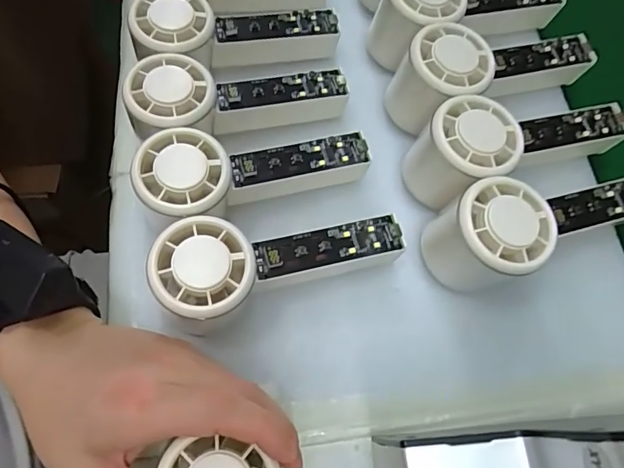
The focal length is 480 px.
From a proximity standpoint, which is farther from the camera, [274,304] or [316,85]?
[316,85]

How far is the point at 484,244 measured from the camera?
268mm

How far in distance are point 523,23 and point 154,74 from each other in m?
0.294

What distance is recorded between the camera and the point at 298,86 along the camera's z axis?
13.07 inches

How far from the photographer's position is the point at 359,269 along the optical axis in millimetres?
313

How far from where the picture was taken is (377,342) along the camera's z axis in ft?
1.013

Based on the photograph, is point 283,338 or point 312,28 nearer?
point 283,338

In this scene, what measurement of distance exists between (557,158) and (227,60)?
0.811 feet

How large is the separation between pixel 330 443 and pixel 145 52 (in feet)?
0.888

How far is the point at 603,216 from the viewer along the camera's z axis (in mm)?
310

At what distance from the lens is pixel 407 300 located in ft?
1.048

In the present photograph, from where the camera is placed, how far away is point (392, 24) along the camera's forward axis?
346 mm

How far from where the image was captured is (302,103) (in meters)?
0.331

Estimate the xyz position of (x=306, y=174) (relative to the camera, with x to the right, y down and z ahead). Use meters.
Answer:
(-0.004, -0.038, 0.306)

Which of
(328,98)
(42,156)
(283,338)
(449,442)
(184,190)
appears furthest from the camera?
(42,156)

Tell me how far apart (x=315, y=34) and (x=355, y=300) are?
0.198m

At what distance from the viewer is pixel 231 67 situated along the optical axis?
36.5cm

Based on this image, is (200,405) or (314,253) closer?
(200,405)

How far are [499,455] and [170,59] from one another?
0.284 m

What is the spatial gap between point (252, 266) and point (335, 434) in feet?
0.359

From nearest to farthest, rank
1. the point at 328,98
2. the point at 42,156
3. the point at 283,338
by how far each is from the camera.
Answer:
the point at 283,338, the point at 328,98, the point at 42,156

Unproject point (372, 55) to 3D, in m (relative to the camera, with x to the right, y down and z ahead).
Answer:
(0.046, -0.140, 0.380)

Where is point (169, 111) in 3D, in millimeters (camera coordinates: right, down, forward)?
(-87, -75, 287)
